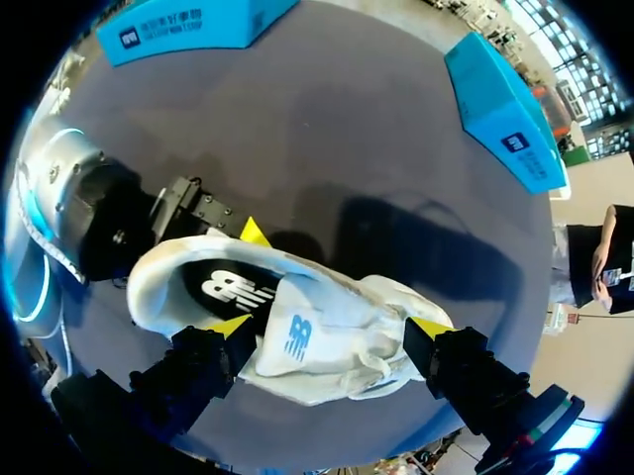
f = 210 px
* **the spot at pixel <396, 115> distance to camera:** 25.2 cm
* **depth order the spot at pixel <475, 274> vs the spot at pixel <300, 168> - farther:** The spot at pixel <475, 274>
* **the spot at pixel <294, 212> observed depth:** 20.6 cm
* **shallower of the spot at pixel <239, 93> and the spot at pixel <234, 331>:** The spot at pixel <234, 331>
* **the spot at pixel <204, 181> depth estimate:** 18.1 cm
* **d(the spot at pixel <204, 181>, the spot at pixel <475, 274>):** 39.2 cm
